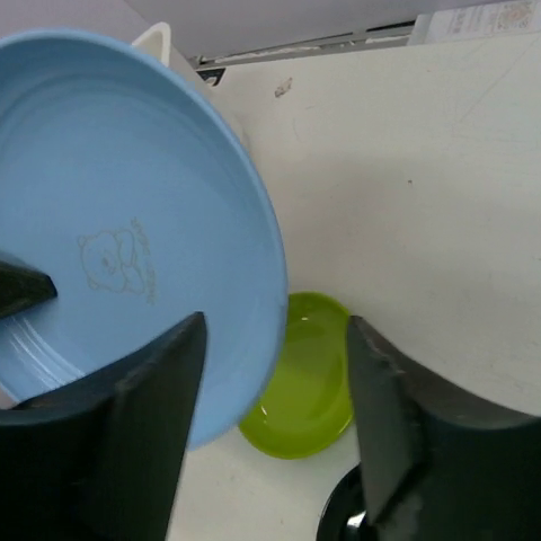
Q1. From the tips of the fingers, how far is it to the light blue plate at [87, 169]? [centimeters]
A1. 13.2 cm

